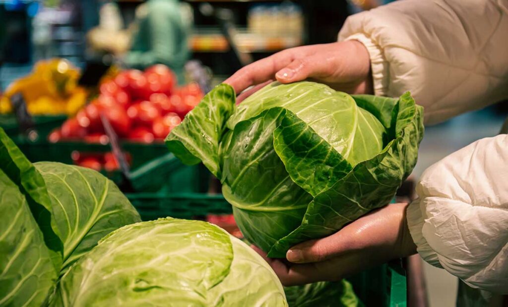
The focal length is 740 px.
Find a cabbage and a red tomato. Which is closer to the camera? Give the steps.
Cabbage: pixel (301, 156), depth: about 74.7 cm
Red tomato: pixel (143, 113), depth: about 151.7 cm
Compare the depths: 74.7 < 151.7
Closer to the camera: cabbage
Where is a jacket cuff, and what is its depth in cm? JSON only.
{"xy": [418, 234], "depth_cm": 77.4}
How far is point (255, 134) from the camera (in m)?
0.773
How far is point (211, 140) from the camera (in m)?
0.824
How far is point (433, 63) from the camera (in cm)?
89.3
